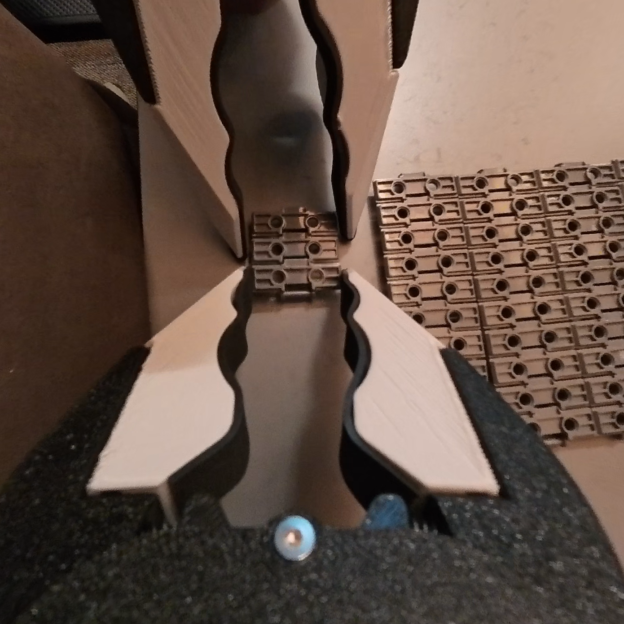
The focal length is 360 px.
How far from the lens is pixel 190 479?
6.4cm

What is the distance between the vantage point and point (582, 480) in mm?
155

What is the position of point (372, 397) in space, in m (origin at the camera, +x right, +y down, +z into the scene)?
(0.013, 0.019, 0.080)

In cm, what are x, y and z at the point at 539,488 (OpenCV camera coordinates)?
(3.9, 3.0, 6.4)

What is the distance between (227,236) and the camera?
0.150m

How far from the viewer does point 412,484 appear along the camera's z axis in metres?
0.065

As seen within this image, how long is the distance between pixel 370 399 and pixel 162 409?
0.045 meters

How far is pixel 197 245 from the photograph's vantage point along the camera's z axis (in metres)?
0.161

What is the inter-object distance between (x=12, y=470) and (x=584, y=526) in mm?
155

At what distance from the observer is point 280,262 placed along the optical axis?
156 mm

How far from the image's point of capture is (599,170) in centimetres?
17.2

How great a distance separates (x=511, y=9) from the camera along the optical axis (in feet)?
0.636

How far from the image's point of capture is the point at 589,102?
18.7 centimetres

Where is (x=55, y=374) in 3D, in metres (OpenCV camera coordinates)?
(-0.095, 0.023, 0.130)

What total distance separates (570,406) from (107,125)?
0.792 ft

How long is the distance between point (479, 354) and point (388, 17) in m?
0.127
